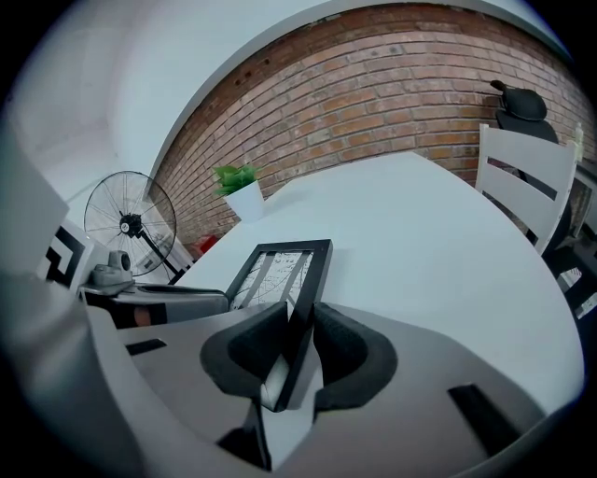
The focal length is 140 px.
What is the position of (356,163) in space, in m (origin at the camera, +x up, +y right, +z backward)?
(0.300, 0.241, -0.538)

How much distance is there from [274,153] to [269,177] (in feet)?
0.488

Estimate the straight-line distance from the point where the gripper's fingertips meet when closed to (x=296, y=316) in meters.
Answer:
0.016

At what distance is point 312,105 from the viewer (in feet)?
1.647

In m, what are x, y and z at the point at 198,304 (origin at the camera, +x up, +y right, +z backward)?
(-0.060, -0.087, -0.099)

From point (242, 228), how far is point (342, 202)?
276mm

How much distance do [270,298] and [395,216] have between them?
19.5 centimetres

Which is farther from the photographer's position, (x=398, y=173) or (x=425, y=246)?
(x=398, y=173)

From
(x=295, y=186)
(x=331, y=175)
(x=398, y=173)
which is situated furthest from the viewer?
(x=295, y=186)

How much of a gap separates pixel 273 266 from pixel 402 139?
717 mm

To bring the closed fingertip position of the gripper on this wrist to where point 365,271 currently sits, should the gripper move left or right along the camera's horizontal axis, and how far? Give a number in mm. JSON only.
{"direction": "right", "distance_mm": 73}

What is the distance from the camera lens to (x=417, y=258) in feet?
0.381

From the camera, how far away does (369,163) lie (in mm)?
468

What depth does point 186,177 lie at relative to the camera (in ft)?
3.411

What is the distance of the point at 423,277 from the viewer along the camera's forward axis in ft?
0.325

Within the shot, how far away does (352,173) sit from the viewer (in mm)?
437

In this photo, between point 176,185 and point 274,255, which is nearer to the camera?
point 274,255

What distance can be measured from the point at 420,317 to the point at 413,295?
0.78 inches

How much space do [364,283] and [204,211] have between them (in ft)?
4.931

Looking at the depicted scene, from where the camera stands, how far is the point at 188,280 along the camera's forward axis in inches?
10.20

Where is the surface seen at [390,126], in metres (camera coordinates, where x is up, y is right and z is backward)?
(0.458, 0.382, -0.449)

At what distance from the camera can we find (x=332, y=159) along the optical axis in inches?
24.47

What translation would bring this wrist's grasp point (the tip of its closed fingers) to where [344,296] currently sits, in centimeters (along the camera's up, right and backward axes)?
(-0.3, 4.8, -1.4)

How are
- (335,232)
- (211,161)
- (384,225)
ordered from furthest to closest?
(211,161)
(335,232)
(384,225)

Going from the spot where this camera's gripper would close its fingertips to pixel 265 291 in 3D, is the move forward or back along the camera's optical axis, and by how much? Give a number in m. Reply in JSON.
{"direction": "forward", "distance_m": 0.028}

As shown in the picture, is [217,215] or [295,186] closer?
[295,186]

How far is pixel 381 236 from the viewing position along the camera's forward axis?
16.0cm
